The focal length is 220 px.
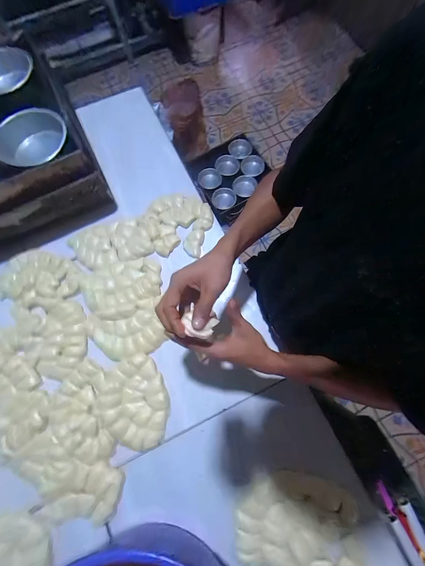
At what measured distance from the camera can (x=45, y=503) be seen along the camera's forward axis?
18.40 inches

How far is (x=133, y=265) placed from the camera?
57.6 centimetres

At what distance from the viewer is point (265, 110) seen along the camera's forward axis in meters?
1.914

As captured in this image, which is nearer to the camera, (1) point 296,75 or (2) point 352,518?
(2) point 352,518

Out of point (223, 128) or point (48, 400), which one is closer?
point (48, 400)

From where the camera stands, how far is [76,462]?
467 millimetres

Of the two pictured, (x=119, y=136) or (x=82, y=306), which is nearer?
(x=82, y=306)

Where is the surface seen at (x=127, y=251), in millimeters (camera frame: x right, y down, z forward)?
(-223, -84, 592)

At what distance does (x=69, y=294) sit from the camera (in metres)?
0.559

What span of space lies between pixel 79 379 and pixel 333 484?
57.7 cm

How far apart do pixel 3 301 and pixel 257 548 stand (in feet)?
2.571

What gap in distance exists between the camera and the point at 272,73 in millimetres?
1938

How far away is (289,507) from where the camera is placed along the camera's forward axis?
442 millimetres

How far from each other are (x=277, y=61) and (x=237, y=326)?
2.710m

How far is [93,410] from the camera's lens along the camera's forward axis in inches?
19.42

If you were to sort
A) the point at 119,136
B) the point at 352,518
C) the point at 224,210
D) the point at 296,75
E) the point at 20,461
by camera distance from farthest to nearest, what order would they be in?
the point at 296,75 > the point at 224,210 > the point at 119,136 > the point at 20,461 > the point at 352,518

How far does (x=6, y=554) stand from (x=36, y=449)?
0.181 metres

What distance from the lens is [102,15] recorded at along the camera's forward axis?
5.836ft

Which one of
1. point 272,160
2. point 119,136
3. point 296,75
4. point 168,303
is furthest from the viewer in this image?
point 296,75

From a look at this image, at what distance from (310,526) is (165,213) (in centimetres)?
75.0

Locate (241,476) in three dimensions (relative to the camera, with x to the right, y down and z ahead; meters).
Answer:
(0.060, 0.398, 0.462)

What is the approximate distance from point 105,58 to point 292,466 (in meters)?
3.056

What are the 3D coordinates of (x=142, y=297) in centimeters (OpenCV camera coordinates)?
(-17.2, 3.5, 55.2)
